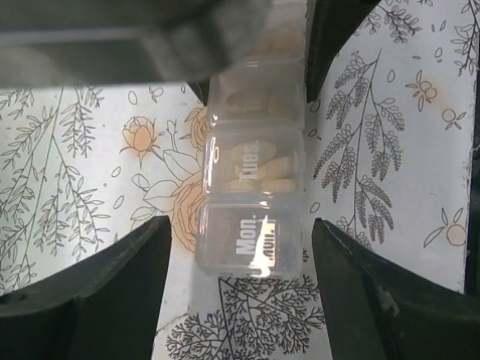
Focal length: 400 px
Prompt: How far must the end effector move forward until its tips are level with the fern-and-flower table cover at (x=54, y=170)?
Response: Approximately 5.0 centimetres.

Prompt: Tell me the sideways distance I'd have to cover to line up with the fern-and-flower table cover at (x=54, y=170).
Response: Left by 9.7 centimetres.

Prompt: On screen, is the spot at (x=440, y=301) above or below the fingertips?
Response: Below.

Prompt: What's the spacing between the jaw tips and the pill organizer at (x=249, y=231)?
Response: Approximately 1.2 centimetres.

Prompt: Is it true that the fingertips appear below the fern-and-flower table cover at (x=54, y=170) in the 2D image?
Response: Yes.

